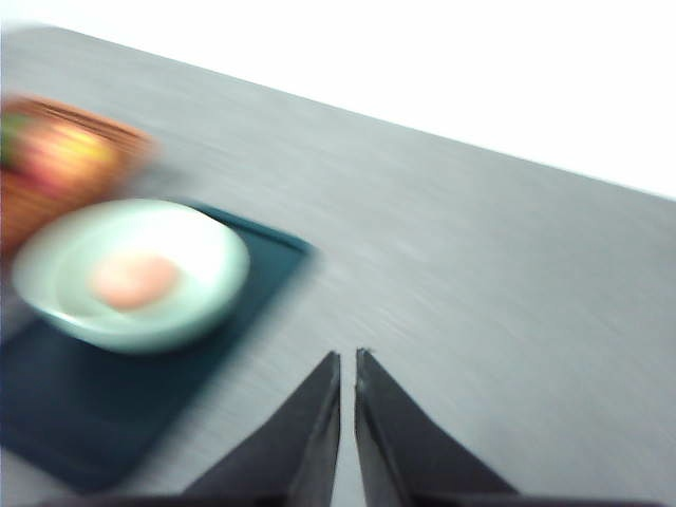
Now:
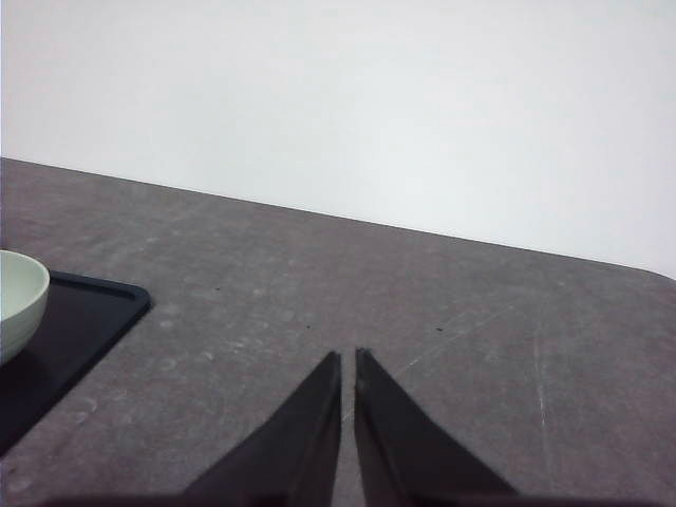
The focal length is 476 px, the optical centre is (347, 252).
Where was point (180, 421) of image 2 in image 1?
hidden
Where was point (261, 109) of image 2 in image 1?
[432, 23]
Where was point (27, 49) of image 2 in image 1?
out of view
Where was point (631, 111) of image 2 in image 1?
out of view
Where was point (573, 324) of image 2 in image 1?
out of view
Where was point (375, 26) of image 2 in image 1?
out of view
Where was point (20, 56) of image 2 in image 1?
out of view
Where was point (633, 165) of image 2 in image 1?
out of view
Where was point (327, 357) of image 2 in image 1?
on the gripper
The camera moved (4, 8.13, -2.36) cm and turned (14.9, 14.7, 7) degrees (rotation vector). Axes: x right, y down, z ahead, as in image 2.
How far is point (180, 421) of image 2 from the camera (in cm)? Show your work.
Match in image 1: hidden, so can't triangulate
Depth by eye ≈ 31.5 cm
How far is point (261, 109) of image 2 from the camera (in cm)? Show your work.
Match in image 1: (432, 23)
Lens distortion: small
Corrected for the turn = (432, 23) rotated by (-14.9, -14.7, -7) degrees = (288, 162)
Disparity in y = 162 − 109 = 53 px
Pixels from centre = 162 − 252 = -90 px
Depth = (focal length × move down − pixels from centre × move ahead) ÷ disparity = (476 × 8.13 − (-90) × (-2.36)) ÷ 53 = (3869.88 − 212.4) ÷ 53 = 3657.48 ÷ 53 = 69.0 cm
